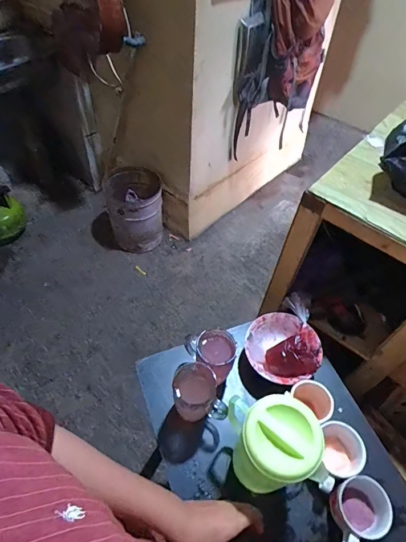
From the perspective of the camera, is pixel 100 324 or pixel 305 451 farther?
pixel 100 324

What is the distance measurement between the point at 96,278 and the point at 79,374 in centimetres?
54.7

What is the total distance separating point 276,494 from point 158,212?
4.632 ft

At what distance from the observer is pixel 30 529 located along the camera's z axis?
0.740ft

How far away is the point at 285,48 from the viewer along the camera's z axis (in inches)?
58.53

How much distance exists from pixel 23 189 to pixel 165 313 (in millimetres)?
1269

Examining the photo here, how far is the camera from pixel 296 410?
0.500 meters

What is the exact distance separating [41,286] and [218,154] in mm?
1172

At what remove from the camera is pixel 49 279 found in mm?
1852

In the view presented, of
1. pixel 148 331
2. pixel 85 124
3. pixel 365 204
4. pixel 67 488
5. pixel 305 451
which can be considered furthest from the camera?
pixel 85 124

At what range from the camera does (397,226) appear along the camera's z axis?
0.621 m

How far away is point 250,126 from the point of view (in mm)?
1759

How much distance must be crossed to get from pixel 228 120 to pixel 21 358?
146.0 cm

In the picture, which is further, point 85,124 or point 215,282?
point 85,124

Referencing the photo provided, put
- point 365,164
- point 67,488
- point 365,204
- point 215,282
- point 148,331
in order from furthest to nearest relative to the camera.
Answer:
1. point 215,282
2. point 148,331
3. point 365,164
4. point 365,204
5. point 67,488

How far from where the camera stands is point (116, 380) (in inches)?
59.83

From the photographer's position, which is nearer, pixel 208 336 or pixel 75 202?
pixel 208 336

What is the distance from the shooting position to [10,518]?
22.2 cm

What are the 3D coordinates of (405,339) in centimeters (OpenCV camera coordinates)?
(40.8, 13.7, 70.8)

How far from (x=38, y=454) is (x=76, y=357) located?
1.427 meters

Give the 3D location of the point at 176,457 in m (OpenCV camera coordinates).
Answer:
(-0.049, 0.341, 0.644)

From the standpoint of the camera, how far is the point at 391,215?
0.636 m

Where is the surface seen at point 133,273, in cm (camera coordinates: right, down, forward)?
(-38.1, 1.4, 191.5)
